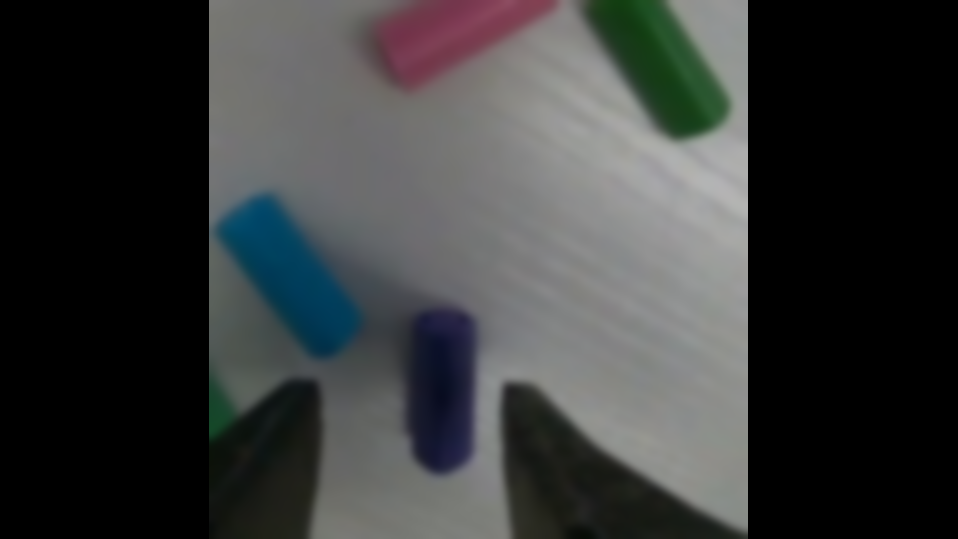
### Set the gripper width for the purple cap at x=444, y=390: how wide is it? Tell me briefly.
Maybe 1.3 cm.

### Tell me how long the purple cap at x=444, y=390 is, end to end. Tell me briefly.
3.4 cm.

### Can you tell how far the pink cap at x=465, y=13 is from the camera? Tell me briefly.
13.2 cm from the camera.

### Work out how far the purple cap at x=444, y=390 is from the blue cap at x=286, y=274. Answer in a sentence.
I'd say 3.7 cm.

